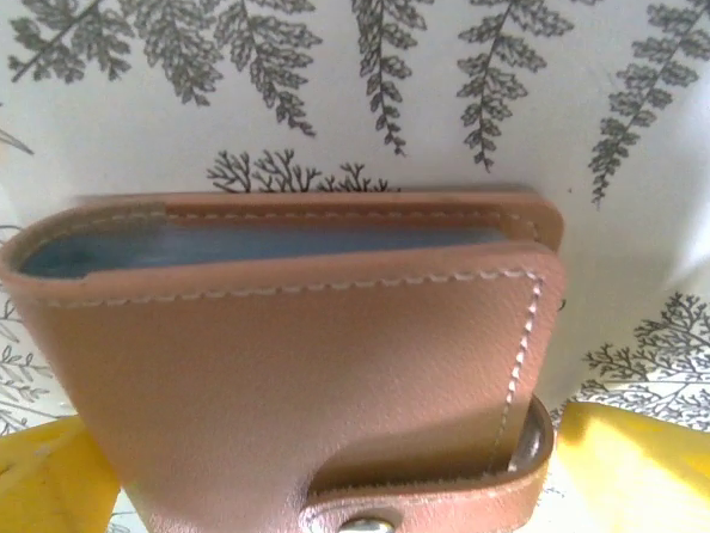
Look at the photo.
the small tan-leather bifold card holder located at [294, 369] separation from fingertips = 1.5 inches.
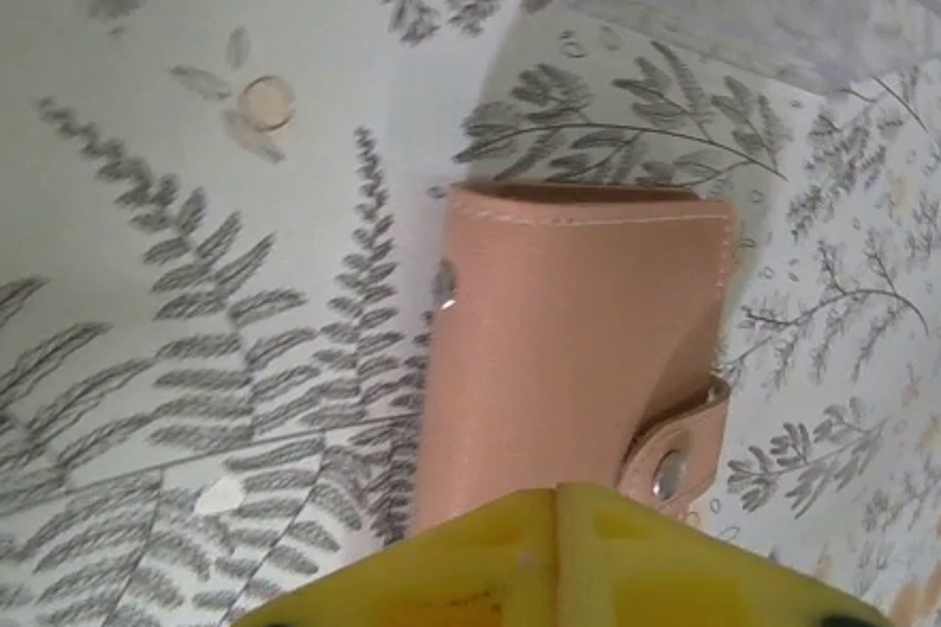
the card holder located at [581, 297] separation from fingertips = 1.9 inches.
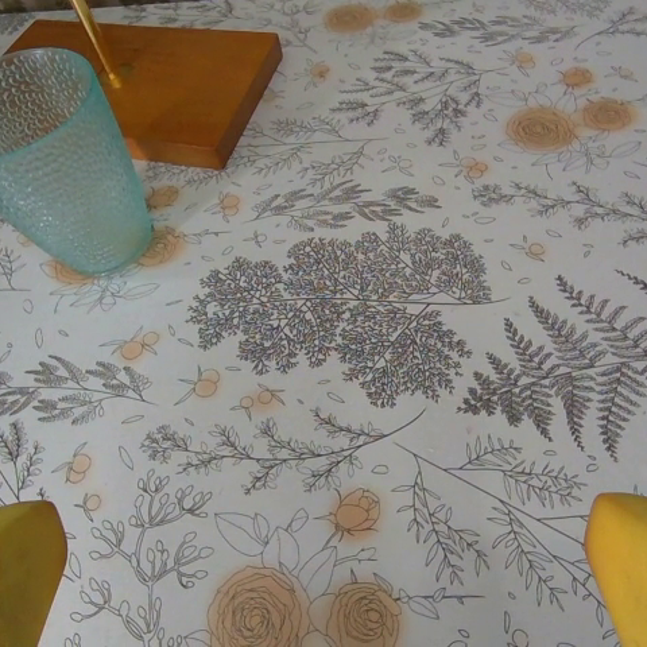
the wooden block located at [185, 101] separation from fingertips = 12.7 inches.
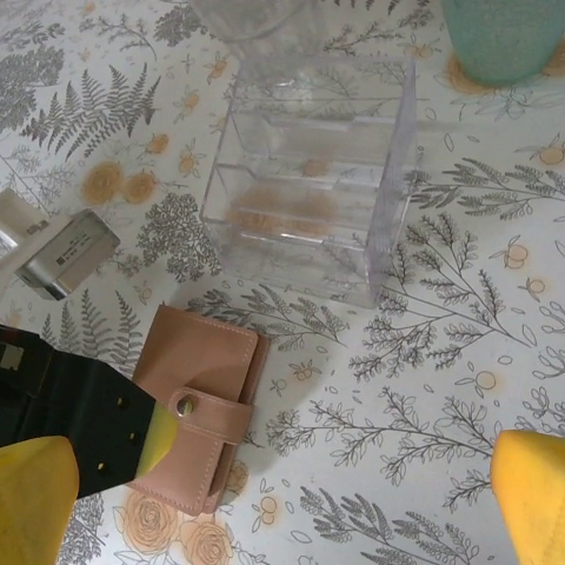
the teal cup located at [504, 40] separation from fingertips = 9.6 inches.
